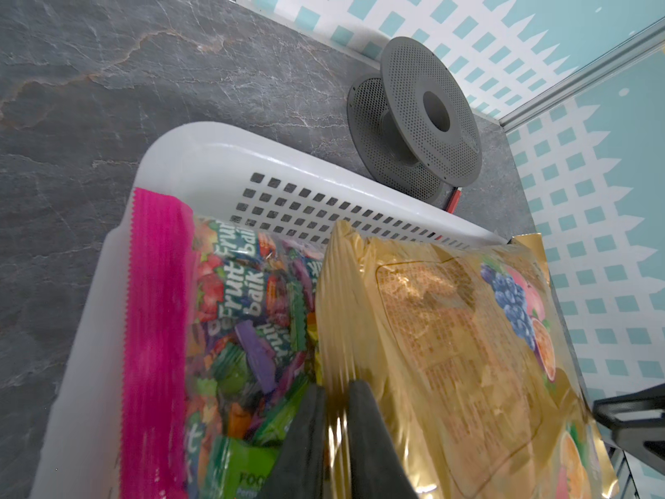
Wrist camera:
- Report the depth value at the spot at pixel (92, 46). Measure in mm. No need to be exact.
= 210
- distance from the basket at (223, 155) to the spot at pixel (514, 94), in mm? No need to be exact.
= 750
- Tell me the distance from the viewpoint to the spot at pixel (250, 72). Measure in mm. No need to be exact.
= 289
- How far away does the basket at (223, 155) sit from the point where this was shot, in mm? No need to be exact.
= 142
